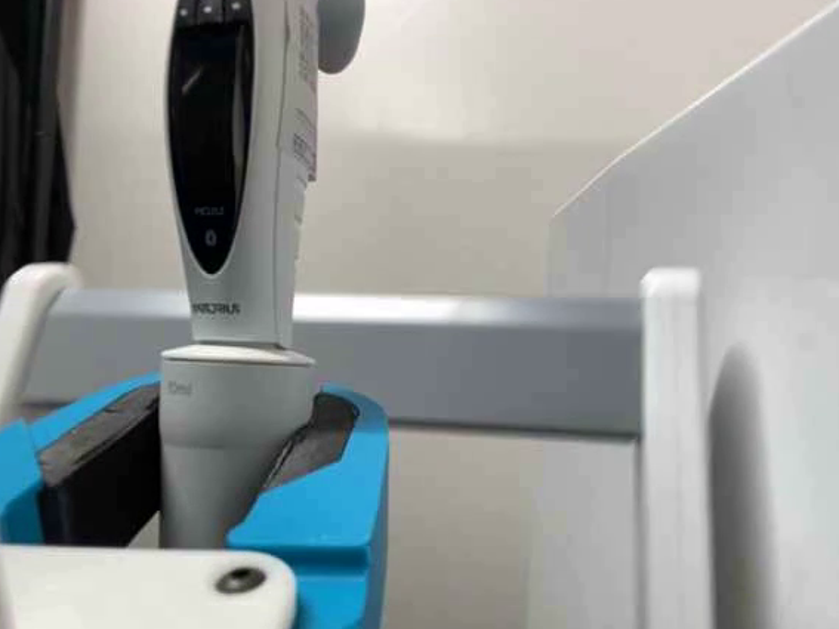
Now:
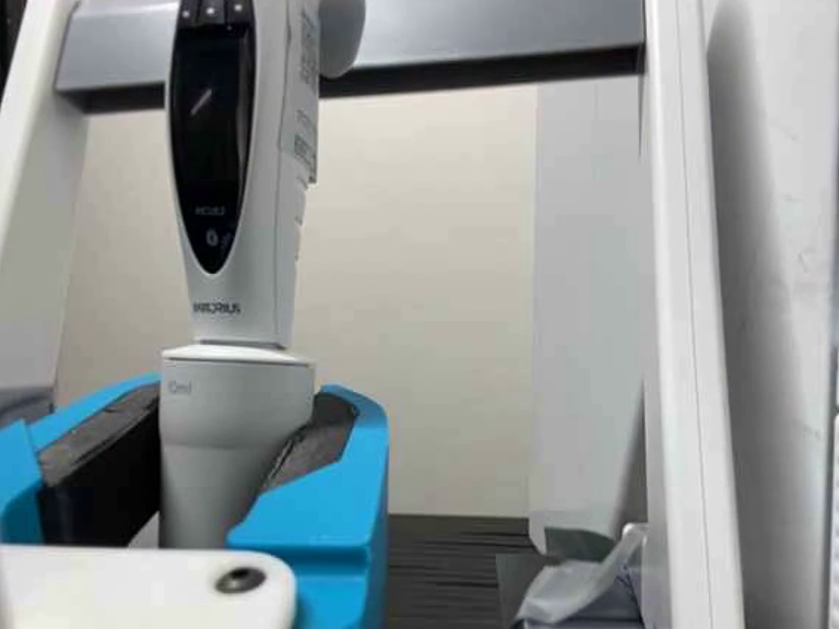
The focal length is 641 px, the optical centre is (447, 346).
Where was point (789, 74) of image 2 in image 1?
[802, 496]
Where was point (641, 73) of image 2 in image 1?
[638, 452]
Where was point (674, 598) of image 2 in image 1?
out of view
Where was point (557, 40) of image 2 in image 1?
[547, 413]
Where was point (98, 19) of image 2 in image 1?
[74, 320]
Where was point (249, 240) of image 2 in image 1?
moved
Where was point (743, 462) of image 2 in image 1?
out of view
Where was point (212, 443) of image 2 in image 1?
moved
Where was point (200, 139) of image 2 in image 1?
on the gripper
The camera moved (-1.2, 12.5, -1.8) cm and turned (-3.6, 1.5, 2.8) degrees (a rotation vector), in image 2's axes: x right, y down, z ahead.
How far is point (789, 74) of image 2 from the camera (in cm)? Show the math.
Same point in image 1: (802, 496)
Lens distortion: small
With the camera's turn undone = (802, 496) rotated by (3.6, -1.5, -2.8) degrees = (782, 436)
Parallax in y = 436 - 74 = 362 px
Pixels from centre = 436 - 346 = 90 px
Depth = (focal length * move down - pixels from centre * move ahead) / parallax = (641 * 12.5 - 90 * (-1.8)) / 362 = (8012.5 - (-162)) / 362 = 8174.5 / 362 = 22.6 cm
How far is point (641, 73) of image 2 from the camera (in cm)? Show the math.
Same point in image 1: (638, 452)
Lens distortion: small
With the camera's turn undone = (638, 452) rotated by (3.6, -1.5, -2.8) degrees = (622, 402)
Parallax in y = 402 - 73 = 329 px
Pixels from centre = 402 - 346 = 56 px
Depth = (focal length * move down - pixels from centre * move ahead) / parallax = (641 * 12.5 - 56 * (-1.8)) / 329 = (8012.5 - (-100.8)) / 329 = 8113.3 / 329 = 24.7 cm
